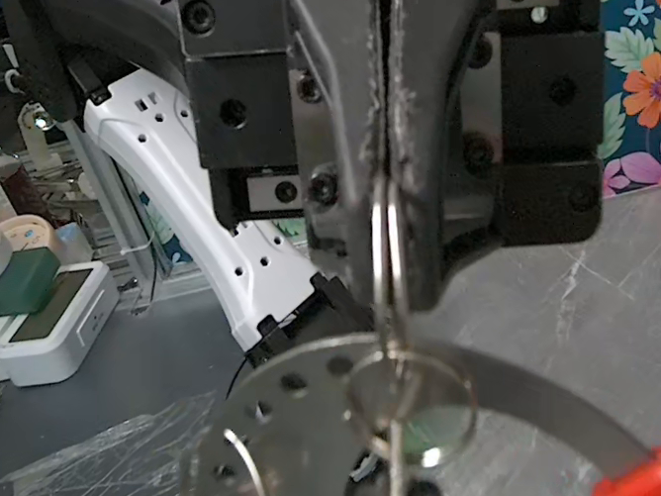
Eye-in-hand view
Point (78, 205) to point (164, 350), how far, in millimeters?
My estimate is 326 mm.

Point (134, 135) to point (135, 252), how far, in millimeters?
My estimate is 391 mm.

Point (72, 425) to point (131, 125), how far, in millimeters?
My estimate is 353 mm.

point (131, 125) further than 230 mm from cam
Yes.

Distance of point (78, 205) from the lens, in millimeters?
It's roughly 963 mm from the lens.

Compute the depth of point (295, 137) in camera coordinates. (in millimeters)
Estimated at 152 mm.

